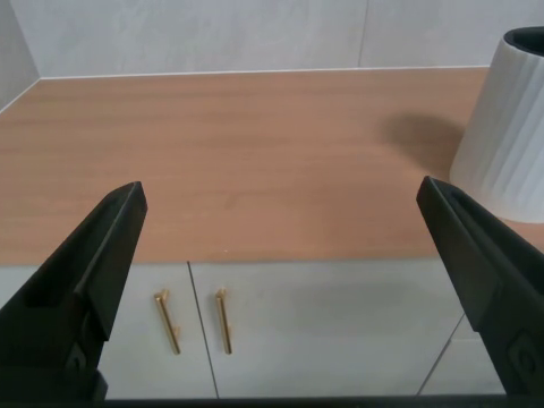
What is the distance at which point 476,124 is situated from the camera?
464 millimetres

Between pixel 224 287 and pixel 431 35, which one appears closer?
pixel 224 287

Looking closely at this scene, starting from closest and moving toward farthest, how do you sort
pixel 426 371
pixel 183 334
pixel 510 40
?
pixel 510 40 < pixel 183 334 < pixel 426 371

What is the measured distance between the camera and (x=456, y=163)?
0.52m

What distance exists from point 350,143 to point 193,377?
504 mm

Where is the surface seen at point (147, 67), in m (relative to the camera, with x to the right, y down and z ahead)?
(-0.294, -0.321, 0.857)

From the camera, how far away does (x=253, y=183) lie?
1.728 ft

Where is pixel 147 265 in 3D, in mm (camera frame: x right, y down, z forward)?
(-144, 71, 419)

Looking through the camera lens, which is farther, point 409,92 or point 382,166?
point 409,92

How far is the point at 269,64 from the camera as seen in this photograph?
2.859 feet

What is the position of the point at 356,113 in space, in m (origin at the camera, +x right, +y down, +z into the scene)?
(0.157, -0.169, 0.702)

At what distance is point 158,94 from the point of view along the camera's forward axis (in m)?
0.78

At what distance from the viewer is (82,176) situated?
0.54 m

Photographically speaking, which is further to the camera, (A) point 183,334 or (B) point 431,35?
(B) point 431,35

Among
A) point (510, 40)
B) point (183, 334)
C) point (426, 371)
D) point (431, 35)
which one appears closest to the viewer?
point (510, 40)

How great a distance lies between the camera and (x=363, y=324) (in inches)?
21.84

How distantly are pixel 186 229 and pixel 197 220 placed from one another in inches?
0.77

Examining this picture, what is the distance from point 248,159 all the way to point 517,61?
35.3 centimetres

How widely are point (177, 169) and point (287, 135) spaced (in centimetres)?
20.0

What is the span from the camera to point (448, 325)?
57.4 centimetres

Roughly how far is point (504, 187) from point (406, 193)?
4.44 inches

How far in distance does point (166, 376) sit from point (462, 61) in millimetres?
951

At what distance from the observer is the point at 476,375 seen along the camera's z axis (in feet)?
2.38
